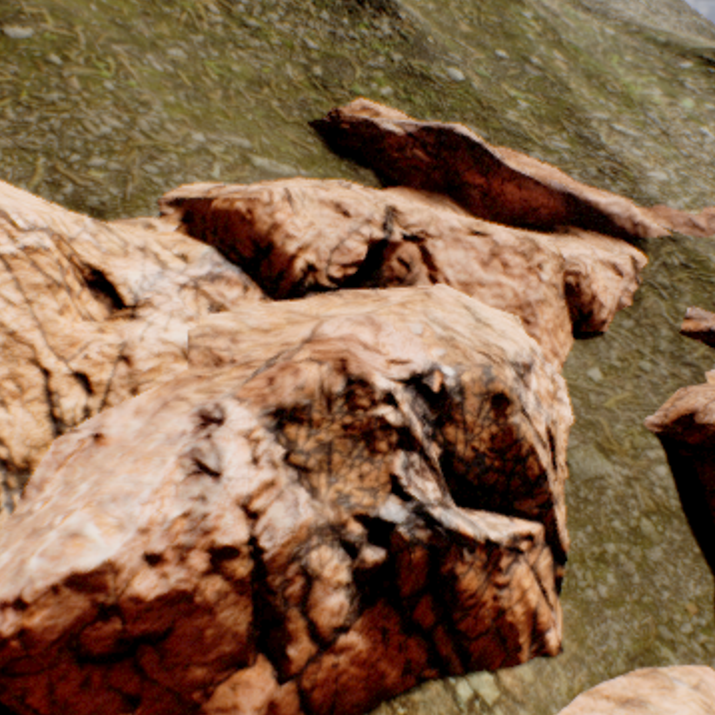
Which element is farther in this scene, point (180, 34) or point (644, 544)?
point (180, 34)

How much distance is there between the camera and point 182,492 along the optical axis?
13649mm

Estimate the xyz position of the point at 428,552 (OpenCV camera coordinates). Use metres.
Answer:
(1.65, 4.46, 14.39)

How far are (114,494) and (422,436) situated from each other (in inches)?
281

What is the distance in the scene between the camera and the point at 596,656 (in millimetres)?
18124

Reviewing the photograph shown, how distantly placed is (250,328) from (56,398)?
5.89m

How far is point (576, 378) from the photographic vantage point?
25962 millimetres

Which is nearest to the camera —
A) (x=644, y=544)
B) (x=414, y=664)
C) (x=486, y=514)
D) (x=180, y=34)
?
(x=414, y=664)

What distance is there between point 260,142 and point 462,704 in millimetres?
25105

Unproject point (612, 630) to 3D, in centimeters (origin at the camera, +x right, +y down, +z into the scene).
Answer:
(784, 838, 1878)

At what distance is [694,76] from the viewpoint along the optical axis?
5205cm

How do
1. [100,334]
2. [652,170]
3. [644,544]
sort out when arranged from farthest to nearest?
[652,170] > [644,544] > [100,334]

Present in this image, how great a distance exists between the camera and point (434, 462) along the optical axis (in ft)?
52.6

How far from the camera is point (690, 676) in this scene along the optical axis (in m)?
17.8

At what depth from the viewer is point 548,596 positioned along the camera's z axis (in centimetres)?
1808

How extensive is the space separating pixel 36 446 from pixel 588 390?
19.7 meters

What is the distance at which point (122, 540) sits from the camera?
1250 cm

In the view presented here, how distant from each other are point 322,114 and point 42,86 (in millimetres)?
12937

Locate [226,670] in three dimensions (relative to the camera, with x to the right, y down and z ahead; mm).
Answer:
(-2682, 6528, 13400)

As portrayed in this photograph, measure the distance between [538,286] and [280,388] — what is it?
14.2m

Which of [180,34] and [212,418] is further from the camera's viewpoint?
[180,34]

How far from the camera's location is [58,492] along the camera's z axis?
614 inches

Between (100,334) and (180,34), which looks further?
(180,34)
